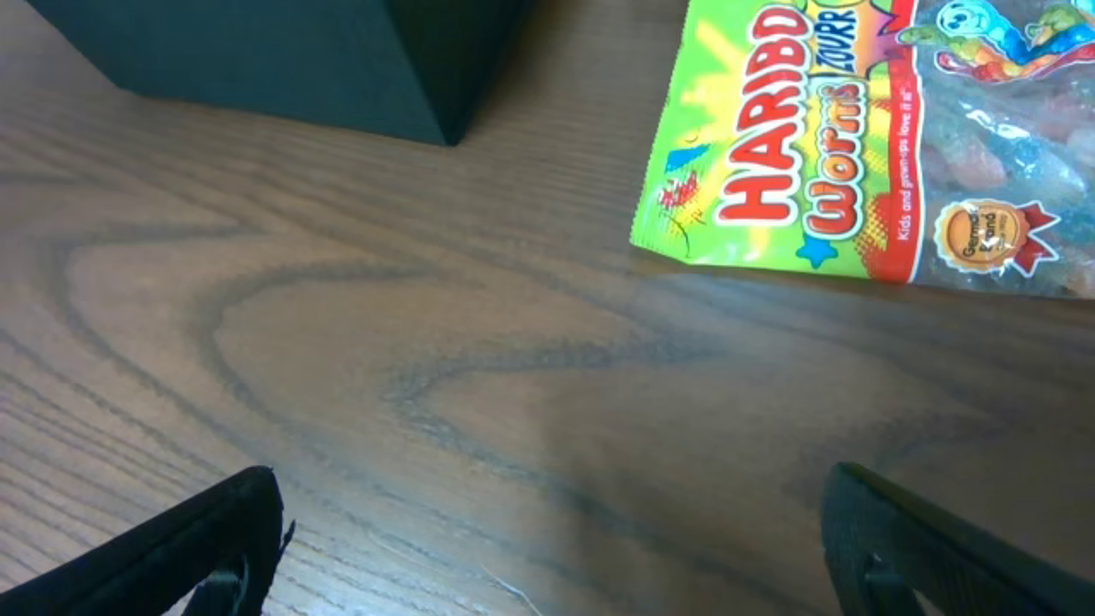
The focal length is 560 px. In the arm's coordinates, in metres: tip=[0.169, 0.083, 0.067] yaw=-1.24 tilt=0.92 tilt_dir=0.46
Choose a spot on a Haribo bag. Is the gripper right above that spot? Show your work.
Haribo bag: pixel (876, 139)
Going straight down, the gripper lands at: (587, 546)
Error right in the image ~ 0.103 m
Error up in the image ~ 0.125 m
Image right, in the arm's axes = (cos(yaw), sin(yaw)) = (cos(-1.24), sin(-1.24)) = (0.325, -0.946)
Image up, in the arm's axes = (-sin(yaw), cos(yaw)) = (0.946, 0.325)
Move = error right * image right + error up * image up = 0.103 * (0.325, -0.946) + 0.125 * (0.946, 0.325) = (0.152, -0.057) m
New position = tip + move = (0.169, 0.083) + (0.152, -0.057) = (0.321, 0.026) m
Length of the move = sqrt(0.152**2 + (-0.057)**2) = 0.162 m
Lined up (within 0.02 m)? 0.162 >= 0.02, so no
